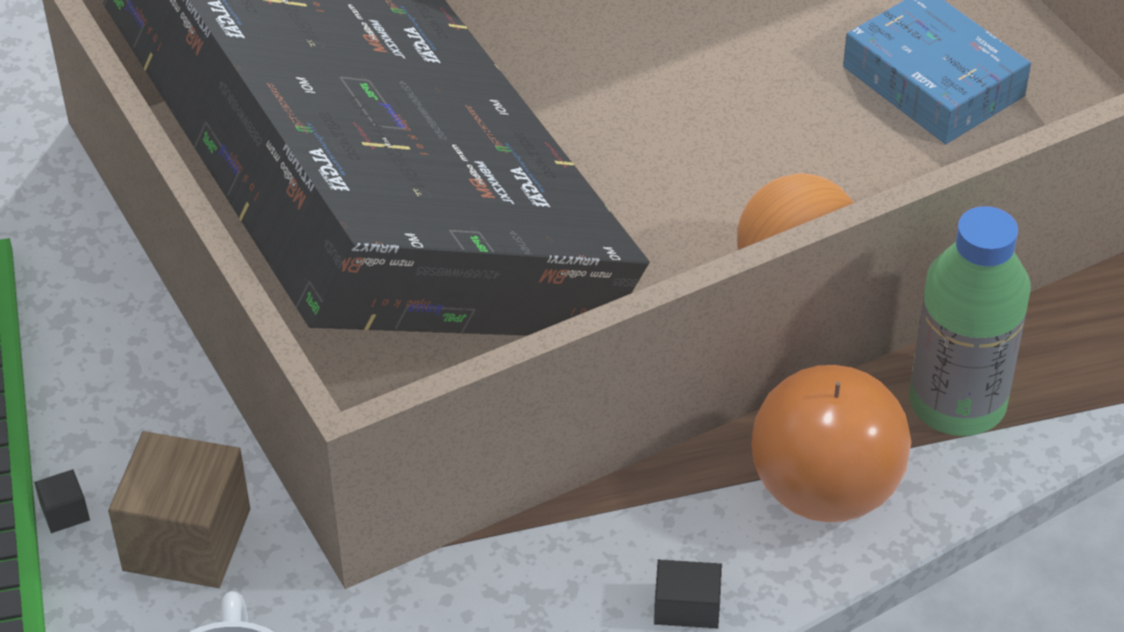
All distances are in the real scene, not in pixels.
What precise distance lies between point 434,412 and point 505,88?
30.0 centimetres

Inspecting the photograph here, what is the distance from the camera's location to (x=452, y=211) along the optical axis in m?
1.29

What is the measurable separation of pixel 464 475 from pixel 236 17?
0.30m

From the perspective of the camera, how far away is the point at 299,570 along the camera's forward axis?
1.27 m

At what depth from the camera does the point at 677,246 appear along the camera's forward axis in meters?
1.42

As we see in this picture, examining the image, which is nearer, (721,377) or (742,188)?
(721,377)

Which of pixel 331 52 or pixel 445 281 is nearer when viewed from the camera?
pixel 445 281

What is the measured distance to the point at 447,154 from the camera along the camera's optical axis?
52.52 inches

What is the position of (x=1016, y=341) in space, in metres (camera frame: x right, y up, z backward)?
(0.239, -0.013, -1.281)

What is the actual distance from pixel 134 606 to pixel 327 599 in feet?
0.32

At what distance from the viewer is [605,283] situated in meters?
1.33

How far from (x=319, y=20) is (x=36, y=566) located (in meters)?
0.35

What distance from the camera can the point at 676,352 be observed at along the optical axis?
1262 millimetres

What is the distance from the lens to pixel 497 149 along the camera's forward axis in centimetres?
136.6

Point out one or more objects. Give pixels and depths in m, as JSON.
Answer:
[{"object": "bottle", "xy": [970, 326], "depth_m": 1.259}, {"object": "cube", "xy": [61, 501], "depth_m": 1.271}]

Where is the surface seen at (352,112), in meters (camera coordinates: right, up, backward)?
(-0.113, 0.110, -1.321)

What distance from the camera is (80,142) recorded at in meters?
1.48

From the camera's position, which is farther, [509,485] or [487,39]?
[487,39]
